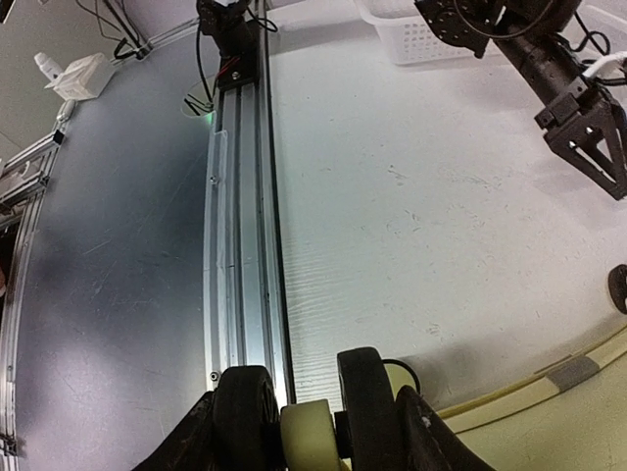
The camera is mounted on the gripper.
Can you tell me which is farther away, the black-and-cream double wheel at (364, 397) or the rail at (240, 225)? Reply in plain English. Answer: Probably the rail.
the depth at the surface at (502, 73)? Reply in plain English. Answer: Close to 15.7 inches.
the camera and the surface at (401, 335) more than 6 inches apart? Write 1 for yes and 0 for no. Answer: 1
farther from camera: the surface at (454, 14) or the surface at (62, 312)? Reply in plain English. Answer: It would be the surface at (62, 312).
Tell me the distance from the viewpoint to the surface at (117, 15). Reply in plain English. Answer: Roughly 21.2 inches.
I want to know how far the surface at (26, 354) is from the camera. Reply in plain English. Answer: Around 15.9 inches.
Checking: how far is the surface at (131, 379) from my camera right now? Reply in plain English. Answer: That's 13.5 inches.
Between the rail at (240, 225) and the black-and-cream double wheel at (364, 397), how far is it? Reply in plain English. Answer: 12.9 inches
